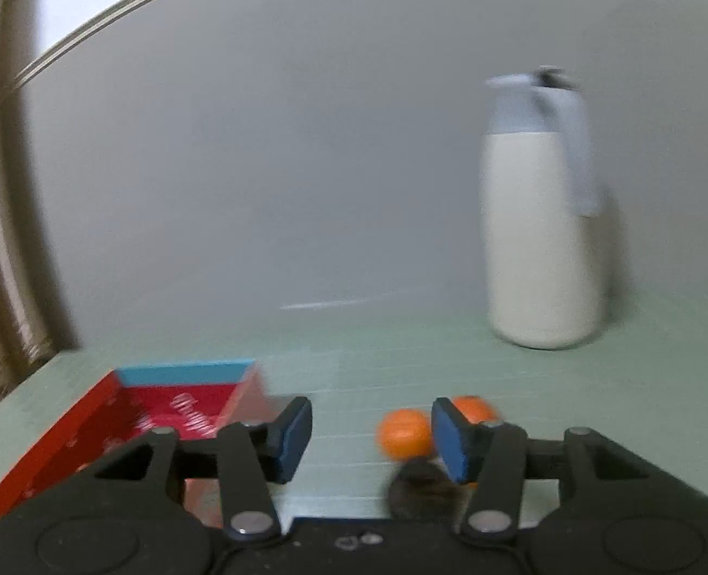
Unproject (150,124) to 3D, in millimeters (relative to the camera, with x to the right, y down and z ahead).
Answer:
(-292, -235, 492)

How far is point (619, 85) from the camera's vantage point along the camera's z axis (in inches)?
14.79

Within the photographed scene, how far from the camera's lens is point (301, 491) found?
0.820 ft

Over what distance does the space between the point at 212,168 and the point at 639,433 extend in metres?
0.55

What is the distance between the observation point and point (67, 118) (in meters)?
0.51

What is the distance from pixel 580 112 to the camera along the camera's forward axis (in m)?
0.26

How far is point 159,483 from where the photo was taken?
0.06 m

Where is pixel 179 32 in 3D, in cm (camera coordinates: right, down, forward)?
(-24.5, -35.7, 44.2)

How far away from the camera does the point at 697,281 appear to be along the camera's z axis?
423mm

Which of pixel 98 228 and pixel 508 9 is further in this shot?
pixel 98 228

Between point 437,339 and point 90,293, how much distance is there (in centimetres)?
58.3

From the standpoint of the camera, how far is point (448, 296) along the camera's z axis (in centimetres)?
50.1

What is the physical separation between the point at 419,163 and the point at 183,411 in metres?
0.37

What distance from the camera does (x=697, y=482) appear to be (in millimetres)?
164

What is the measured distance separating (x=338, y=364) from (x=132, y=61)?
52.6 cm

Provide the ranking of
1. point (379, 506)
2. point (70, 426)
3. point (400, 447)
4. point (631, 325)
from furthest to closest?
point (631, 325) > point (70, 426) > point (400, 447) > point (379, 506)

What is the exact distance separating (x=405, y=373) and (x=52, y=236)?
658 mm

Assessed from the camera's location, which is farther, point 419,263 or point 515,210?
point 419,263

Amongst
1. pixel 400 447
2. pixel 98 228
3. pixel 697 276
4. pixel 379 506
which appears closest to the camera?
pixel 379 506

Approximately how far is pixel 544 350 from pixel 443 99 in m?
0.30

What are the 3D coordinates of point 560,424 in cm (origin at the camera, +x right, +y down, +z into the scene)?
(15.5, 10.1, 26.2)

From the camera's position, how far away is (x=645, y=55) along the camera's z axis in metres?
0.35

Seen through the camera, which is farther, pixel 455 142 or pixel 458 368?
pixel 455 142
